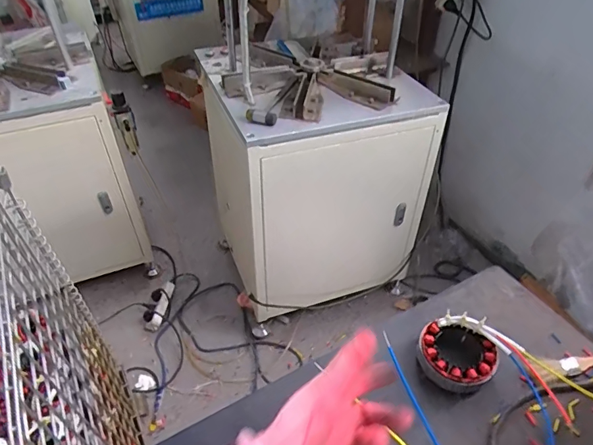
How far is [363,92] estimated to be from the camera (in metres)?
1.14

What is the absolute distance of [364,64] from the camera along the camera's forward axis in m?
1.28

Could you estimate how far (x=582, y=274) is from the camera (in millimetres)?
1179

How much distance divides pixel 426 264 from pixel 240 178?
2.660 feet

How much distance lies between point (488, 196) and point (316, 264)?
816 millimetres

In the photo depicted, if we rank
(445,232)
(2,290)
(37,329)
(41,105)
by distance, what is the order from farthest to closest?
1. (445,232)
2. (41,105)
3. (37,329)
4. (2,290)

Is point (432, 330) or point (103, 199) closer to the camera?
point (432, 330)

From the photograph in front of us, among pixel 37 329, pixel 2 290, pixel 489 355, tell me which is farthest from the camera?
pixel 37 329

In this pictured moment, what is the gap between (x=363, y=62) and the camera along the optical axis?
4.200ft

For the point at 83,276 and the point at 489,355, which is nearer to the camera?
the point at 489,355

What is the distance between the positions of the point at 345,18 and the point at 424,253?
88.8 cm

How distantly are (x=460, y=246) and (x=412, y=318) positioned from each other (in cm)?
124.7

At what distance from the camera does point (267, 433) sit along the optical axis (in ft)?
1.05

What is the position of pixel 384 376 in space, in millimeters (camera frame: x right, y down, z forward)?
(79, 139, 404)

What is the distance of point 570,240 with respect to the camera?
3.938 feet

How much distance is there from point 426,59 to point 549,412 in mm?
1489

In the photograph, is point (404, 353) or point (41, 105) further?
point (41, 105)

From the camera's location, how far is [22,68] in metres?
1.44

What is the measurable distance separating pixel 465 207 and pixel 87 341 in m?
1.42

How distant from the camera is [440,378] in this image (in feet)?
1.70

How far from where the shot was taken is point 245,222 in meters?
1.52

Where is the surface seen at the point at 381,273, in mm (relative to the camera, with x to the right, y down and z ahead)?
(280, 168, 1475)

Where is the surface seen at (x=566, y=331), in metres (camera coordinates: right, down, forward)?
(0.355, 0.143, 0.587)
